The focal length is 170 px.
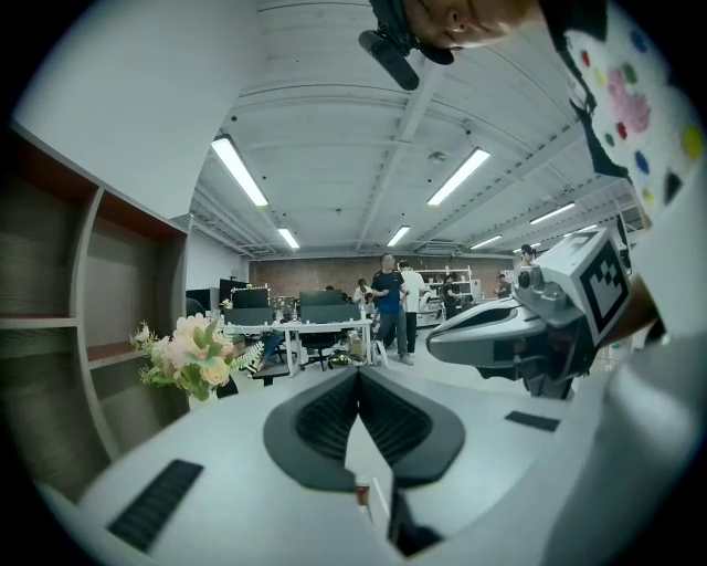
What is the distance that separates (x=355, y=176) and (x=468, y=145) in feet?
5.471

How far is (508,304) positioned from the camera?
13.4 centimetres

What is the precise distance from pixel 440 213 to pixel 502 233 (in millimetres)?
2349

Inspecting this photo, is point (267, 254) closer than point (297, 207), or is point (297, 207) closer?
point (297, 207)

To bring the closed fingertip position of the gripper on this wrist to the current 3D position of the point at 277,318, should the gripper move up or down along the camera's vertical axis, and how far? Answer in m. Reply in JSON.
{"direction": "down", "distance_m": 0.441}

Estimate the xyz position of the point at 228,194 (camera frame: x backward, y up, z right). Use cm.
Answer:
(-221.0, 154.4, -213.8)

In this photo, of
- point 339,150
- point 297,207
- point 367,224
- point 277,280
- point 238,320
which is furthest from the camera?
point 277,280

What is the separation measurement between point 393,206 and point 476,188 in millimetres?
1644

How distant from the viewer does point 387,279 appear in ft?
8.462

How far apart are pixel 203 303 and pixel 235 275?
214.6 cm

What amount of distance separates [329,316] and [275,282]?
3.153m

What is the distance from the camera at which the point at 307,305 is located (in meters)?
2.334

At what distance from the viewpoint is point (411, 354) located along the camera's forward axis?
291.0 cm

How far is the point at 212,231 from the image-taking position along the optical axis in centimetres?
303.1

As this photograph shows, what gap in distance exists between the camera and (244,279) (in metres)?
4.473

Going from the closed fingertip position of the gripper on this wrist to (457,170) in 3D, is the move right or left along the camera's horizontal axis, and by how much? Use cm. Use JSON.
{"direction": "right", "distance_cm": 122.0}

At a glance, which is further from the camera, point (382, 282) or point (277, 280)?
point (277, 280)

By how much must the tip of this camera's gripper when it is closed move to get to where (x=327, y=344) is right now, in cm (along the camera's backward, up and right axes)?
(-230.8, -83.9, -41.9)

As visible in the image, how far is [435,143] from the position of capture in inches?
62.78

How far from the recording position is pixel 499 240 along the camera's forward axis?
452.6cm

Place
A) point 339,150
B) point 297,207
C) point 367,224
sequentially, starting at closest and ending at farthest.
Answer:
point 339,150 → point 297,207 → point 367,224

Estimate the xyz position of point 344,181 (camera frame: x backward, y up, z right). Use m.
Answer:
(-2.406, 1.651, -0.170)

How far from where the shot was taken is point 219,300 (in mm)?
3399

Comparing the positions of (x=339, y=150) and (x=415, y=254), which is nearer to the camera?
(x=339, y=150)

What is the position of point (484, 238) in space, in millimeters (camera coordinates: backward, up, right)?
(-4450, 1508, 4141)

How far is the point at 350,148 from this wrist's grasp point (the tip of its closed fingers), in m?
2.422

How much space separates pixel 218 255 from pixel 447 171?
5340mm
